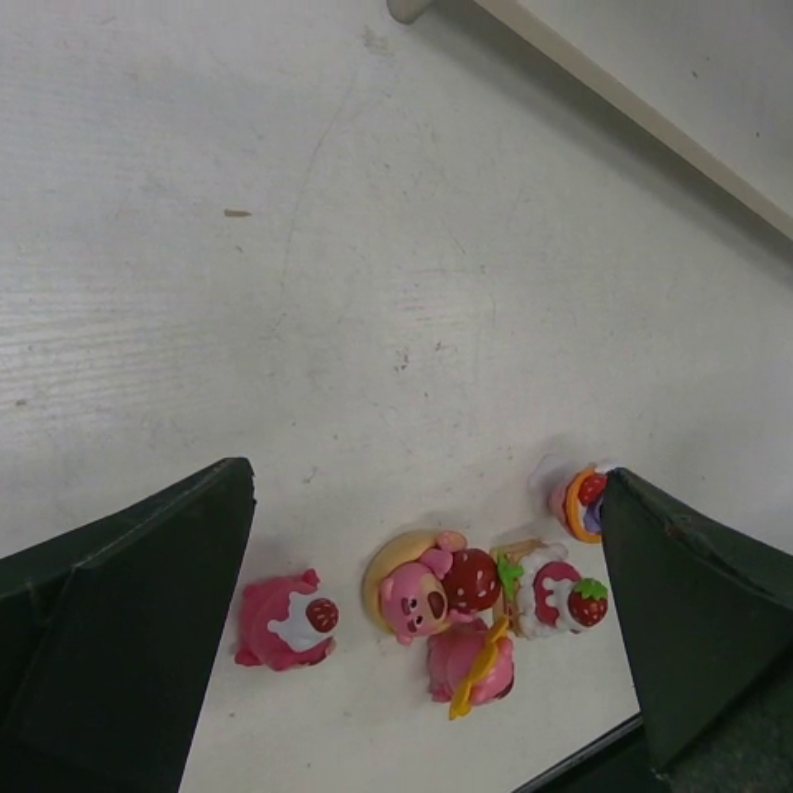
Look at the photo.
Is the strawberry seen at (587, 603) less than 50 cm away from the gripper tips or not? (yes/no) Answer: Yes.
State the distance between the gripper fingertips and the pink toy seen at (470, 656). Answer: The gap is 21 cm.
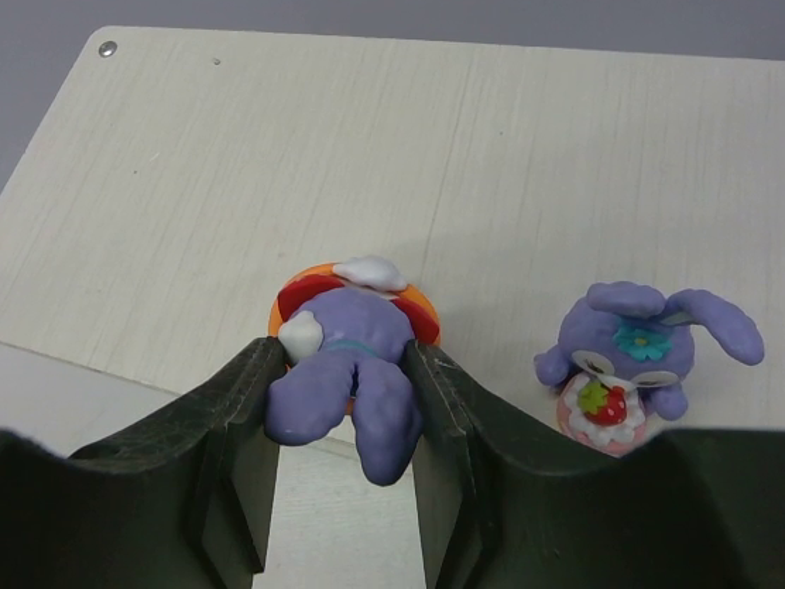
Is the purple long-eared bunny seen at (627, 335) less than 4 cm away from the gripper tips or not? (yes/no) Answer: No.
